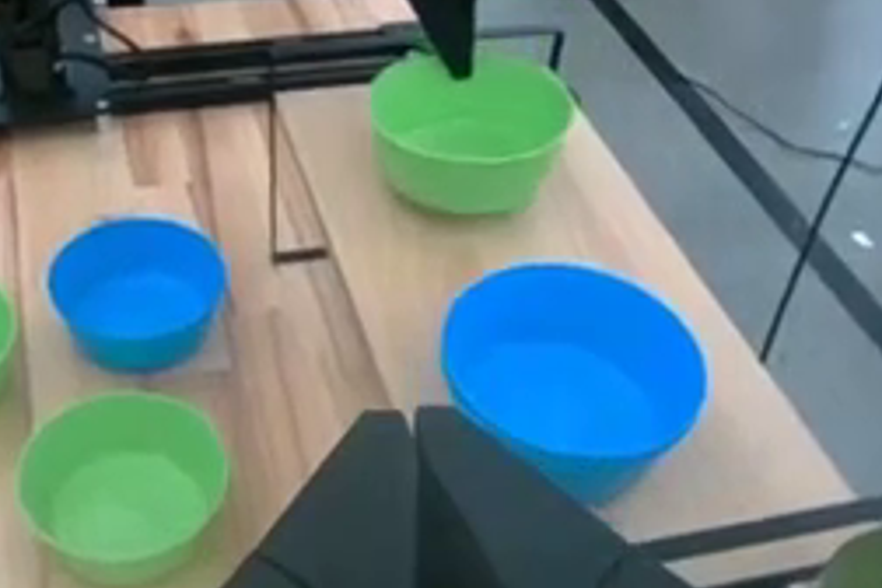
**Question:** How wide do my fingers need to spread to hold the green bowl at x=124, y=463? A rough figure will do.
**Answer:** 12 cm

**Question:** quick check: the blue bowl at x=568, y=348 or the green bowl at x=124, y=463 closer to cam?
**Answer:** the blue bowl

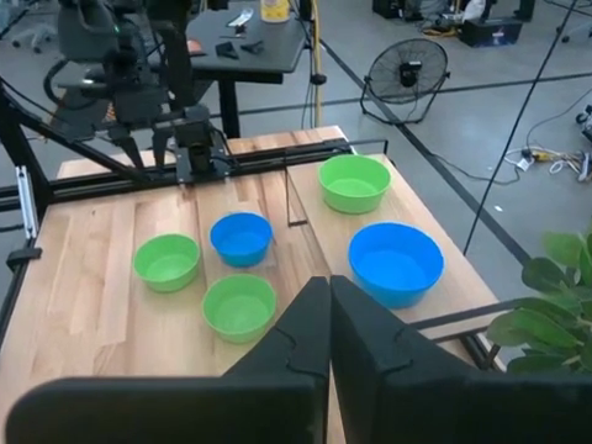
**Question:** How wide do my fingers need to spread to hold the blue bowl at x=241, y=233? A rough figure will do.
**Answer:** 12 cm

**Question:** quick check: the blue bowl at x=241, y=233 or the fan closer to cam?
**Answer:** the blue bowl

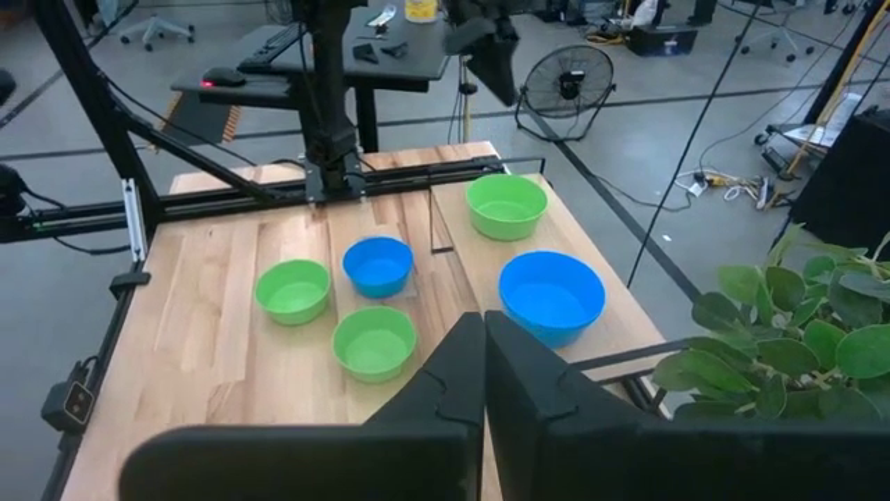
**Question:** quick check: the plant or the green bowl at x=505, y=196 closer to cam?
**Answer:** the plant

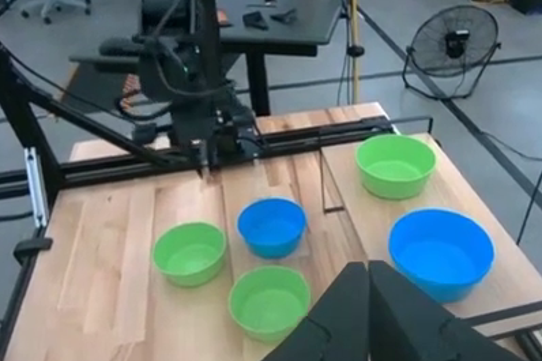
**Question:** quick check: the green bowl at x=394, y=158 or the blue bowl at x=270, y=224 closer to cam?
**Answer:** the green bowl

